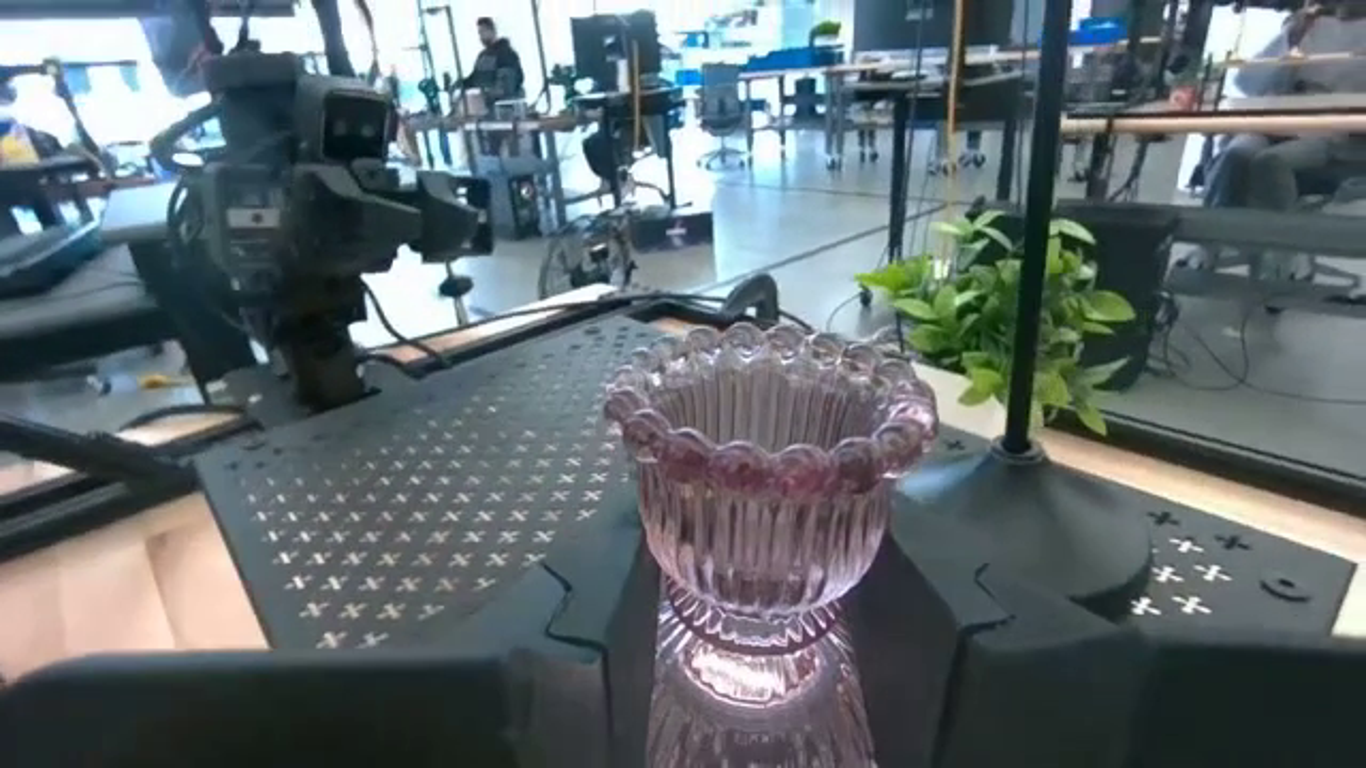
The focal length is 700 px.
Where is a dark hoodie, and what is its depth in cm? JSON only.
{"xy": [496, 75], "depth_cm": 490.7}
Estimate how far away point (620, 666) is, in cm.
6.3
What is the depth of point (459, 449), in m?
0.273
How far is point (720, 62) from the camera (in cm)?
505.1
